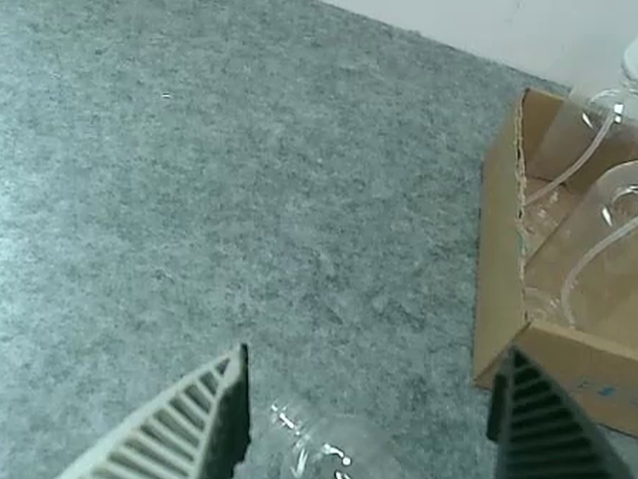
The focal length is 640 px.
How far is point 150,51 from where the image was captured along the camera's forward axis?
1.378 ft

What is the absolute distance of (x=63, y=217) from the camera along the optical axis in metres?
0.332

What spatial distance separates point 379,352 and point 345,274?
4.8 cm

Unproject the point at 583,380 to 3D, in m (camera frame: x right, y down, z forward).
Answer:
(0.123, 0.066, 0.296)

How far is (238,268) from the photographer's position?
13.31 inches

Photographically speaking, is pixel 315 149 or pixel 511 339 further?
pixel 315 149

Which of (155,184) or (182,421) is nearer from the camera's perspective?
(182,421)

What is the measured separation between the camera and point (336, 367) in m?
0.311

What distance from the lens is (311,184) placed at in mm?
379

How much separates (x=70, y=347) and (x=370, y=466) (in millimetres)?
146

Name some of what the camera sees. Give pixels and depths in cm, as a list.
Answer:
- cardboard box (535, 330): 28.0 cm

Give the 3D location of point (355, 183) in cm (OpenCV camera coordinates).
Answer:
(2.2, -3.4, 38.7)

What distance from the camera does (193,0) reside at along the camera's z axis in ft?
1.526

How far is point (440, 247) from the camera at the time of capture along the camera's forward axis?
0.374 metres

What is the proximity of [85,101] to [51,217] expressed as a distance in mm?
87

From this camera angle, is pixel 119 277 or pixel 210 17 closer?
pixel 119 277

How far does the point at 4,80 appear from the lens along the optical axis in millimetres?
380

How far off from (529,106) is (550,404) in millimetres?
327
